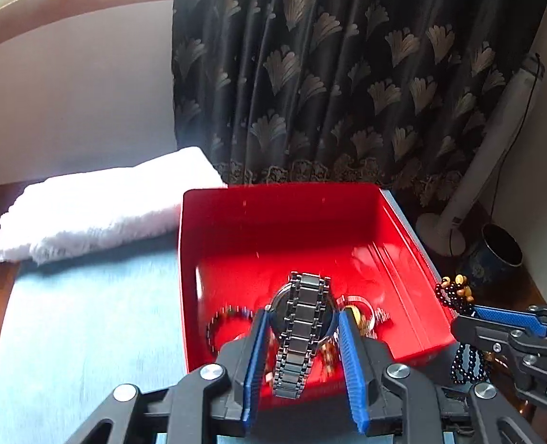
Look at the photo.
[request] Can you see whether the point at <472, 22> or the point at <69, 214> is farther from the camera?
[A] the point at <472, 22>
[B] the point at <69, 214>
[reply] A
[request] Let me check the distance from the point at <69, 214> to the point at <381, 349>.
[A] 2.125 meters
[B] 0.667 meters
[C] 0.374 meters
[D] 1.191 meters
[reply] C
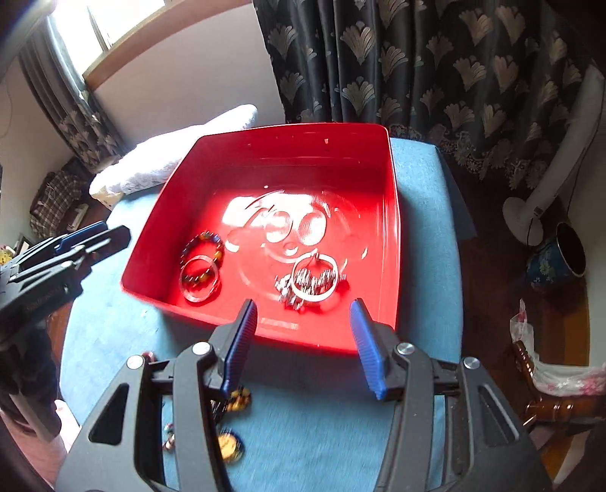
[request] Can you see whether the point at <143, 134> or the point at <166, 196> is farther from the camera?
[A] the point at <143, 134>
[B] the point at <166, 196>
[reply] A
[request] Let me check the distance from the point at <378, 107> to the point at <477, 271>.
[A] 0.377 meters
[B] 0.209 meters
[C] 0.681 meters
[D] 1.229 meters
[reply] C
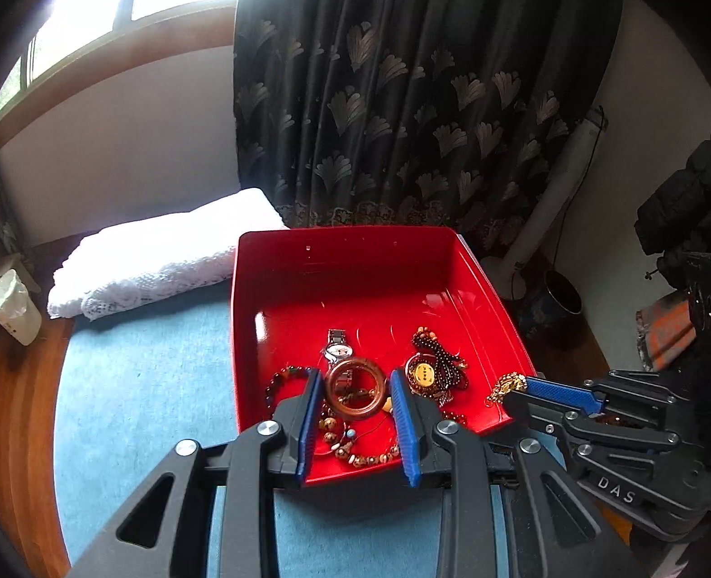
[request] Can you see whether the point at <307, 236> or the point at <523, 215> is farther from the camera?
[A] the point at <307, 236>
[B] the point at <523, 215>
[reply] B
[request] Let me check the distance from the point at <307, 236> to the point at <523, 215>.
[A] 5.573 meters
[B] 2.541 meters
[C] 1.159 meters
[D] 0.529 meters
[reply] C
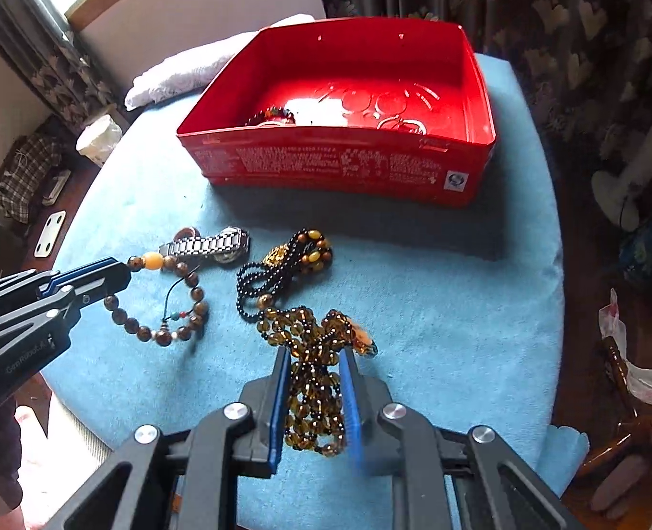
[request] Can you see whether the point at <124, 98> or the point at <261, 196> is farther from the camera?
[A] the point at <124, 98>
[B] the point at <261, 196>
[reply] A
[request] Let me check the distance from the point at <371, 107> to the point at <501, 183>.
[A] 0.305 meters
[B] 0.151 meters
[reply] B
